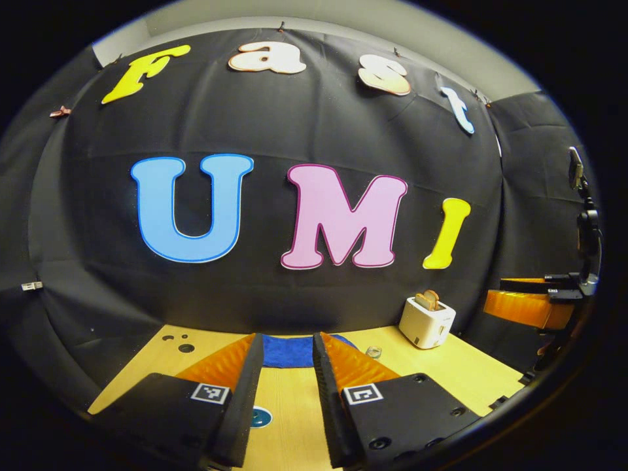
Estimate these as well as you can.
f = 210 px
Estimate the distance that separates pixel (313, 226) and pixel (384, 221). I need it in centimeters.
The direct distance between pixel (313, 226) and pixel (384, 221) works out to 21.3 centimeters.
Kindly provide the distance between pixel (209, 120) and pixel (247, 237). I need it in centimeters.
A straight line from pixel (209, 120) to pixel (247, 237) would be 38.2 centimeters long.
Which of pixel (384, 221) or pixel (209, 120) is the shorter distance from the camera?
Of pixel (384, 221) and pixel (209, 120), the camera is closer to pixel (209, 120).
What's the camera's distance to pixel (313, 226)? I need it in centimeters.
Pixel (313, 226) appears at a camera distance of 53.8 centimeters.
what is distance of pixel (218, 341) to the camera
I need it in centimeters.
Pixel (218, 341) sits 57.2 centimeters from the camera.
Report the depth value at pixel (284, 394). I need it in centimeters.
From where the picture was taken, pixel (284, 394) is about 36.9 centimeters away.
